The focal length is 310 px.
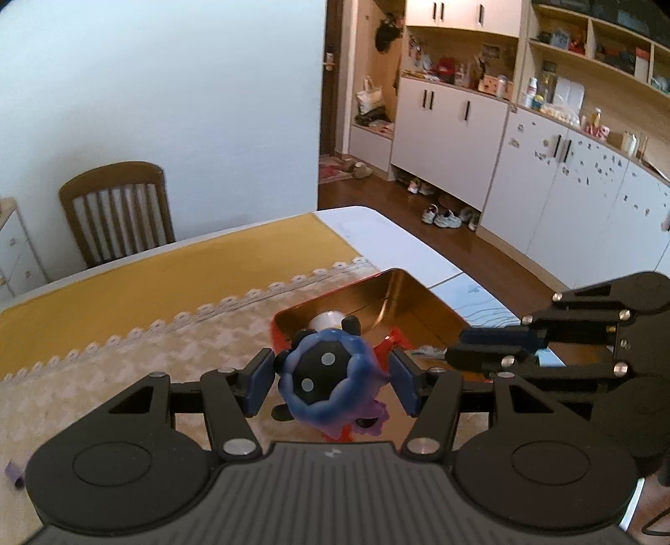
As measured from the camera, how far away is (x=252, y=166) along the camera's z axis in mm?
1171

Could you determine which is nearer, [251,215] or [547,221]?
[251,215]

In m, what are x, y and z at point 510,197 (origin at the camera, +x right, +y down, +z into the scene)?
(1.134, -0.526, 1.725)

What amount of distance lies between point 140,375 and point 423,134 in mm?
2385

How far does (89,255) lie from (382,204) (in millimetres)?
1983

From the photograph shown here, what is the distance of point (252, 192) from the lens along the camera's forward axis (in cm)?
124.1

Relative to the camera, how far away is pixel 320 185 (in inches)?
101.17

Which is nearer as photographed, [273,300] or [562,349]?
[273,300]

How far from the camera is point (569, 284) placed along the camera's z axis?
1525 millimetres

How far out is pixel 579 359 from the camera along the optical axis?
1211 mm

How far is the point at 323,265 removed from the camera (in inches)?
18.91

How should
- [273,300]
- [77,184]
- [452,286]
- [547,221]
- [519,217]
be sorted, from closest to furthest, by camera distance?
1. [273,300]
2. [452,286]
3. [77,184]
4. [547,221]
5. [519,217]

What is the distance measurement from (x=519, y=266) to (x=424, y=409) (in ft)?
6.921

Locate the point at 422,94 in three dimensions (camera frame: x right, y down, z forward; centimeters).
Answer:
(67.8, -139.4, 199.4)

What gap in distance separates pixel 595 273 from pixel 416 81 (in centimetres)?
183.6

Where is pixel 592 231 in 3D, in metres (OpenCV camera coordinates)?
(1.466, -0.273, 1.299)

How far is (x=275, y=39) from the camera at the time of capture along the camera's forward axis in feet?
2.932

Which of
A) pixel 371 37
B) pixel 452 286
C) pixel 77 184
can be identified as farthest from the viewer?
pixel 371 37

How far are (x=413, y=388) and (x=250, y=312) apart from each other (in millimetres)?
318

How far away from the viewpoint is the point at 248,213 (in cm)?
128.6

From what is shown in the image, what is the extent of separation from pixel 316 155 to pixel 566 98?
1609 millimetres

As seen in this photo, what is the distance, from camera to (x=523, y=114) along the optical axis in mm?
1425
